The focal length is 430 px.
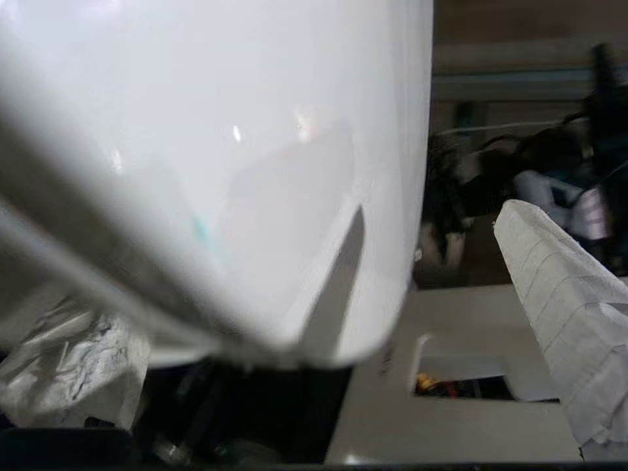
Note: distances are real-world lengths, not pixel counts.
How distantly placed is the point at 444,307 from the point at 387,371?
0.08 metres

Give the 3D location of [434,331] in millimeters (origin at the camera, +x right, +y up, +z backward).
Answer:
(111, -89, -391)

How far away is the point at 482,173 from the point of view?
55.1cm

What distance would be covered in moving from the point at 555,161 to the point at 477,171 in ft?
0.30

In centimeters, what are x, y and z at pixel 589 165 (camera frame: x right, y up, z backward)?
(30.8, 7.9, -48.0)

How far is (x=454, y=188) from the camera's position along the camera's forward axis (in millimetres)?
571

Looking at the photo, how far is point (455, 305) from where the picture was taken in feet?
1.31

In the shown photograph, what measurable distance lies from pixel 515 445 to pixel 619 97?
1.229 ft

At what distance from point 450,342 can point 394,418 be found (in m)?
0.09

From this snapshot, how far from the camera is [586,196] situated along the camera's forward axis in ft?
1.61

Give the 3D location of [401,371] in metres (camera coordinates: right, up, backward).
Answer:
(0.077, -0.120, -0.371)

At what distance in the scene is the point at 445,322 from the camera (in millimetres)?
392

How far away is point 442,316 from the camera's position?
1.306 feet

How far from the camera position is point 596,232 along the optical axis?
0.51 metres

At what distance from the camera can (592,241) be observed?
520 mm

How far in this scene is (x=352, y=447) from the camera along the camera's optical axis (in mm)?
334
